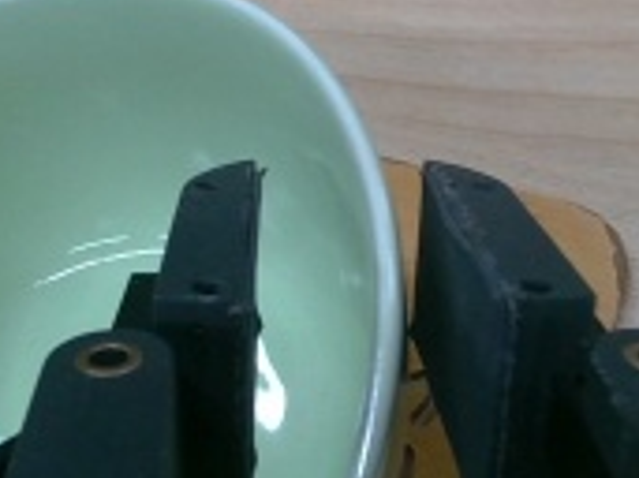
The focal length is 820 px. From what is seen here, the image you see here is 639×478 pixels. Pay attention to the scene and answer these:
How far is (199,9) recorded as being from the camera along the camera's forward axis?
0.099 metres

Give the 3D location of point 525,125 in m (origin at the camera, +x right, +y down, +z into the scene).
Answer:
(0.041, -0.023, 0.166)

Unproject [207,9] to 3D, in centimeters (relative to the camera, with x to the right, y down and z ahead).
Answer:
(-1.4, -2.9, 9.8)

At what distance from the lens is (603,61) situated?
168 mm

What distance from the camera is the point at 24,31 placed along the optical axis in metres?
0.121

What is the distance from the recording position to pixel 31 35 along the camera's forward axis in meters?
0.121

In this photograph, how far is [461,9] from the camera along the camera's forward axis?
18.5cm

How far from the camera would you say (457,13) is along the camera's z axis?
185 mm

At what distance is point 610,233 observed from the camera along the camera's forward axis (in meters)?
0.148

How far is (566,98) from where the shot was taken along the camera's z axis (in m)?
0.166

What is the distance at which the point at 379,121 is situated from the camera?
0.583ft

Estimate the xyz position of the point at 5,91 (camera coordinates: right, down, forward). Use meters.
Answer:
(-0.052, -0.024, 0.129)
